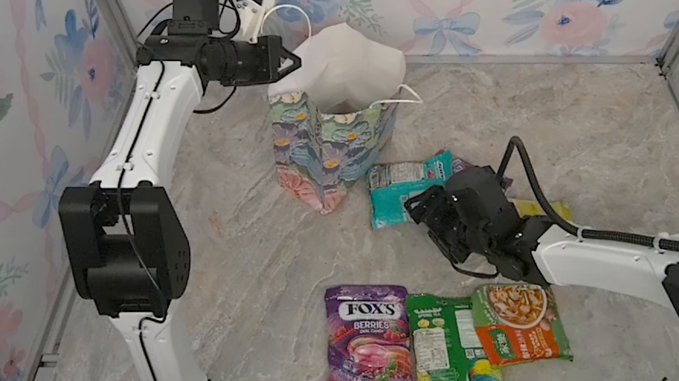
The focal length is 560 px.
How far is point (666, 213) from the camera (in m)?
1.00
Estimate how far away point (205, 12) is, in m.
0.72
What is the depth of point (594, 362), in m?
0.83
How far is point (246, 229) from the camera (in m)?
0.97
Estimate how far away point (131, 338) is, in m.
0.56
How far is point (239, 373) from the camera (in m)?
0.82
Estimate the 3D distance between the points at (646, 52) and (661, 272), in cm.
88.9
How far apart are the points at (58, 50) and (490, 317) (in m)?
0.85
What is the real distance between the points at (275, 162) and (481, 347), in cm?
43.9
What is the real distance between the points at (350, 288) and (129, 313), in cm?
40.7
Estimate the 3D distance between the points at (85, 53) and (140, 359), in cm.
68.4
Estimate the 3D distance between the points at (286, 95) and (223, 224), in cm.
30.2
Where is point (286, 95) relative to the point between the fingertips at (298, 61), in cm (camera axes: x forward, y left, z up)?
-6.1, 1.0, -5.7
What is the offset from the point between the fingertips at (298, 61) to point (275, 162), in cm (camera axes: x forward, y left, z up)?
6.7, 4.8, -16.7
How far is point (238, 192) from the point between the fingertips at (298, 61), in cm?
29.2
